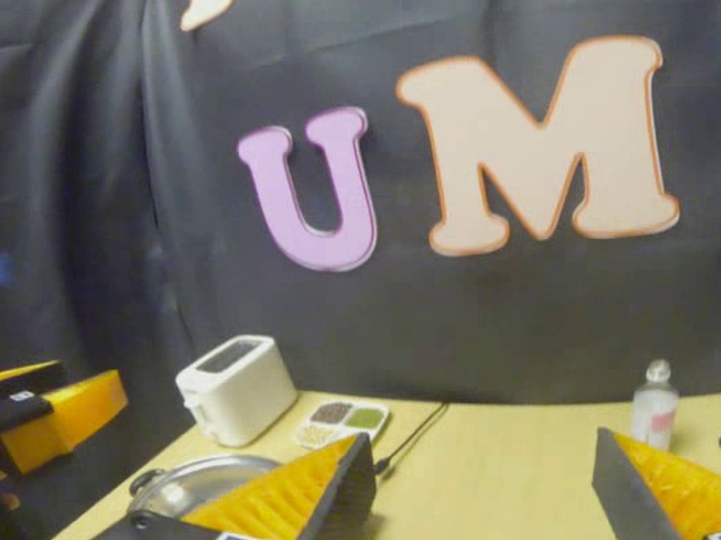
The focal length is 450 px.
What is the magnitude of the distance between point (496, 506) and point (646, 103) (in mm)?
662

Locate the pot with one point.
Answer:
[193, 480]

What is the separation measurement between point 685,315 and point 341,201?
0.584 m

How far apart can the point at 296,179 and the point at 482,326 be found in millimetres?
418

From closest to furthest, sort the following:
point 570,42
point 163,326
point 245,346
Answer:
point 570,42
point 245,346
point 163,326

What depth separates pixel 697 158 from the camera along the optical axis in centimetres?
44.5

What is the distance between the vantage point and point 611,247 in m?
0.541

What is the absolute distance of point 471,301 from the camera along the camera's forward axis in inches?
26.22

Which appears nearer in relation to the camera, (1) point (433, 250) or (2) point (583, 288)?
(2) point (583, 288)

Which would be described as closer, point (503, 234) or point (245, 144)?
point (503, 234)

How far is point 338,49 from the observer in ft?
2.015

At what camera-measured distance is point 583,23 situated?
44.4 centimetres

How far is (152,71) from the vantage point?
881 mm

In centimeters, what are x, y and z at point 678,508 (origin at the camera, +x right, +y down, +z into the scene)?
(7.6, 7.3, 7.5)

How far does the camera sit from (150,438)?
106.5 cm

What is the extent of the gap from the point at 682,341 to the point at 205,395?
0.816 m

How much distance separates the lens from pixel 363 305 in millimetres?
764

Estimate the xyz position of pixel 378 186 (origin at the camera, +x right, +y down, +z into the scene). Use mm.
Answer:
(24, -146, 667)
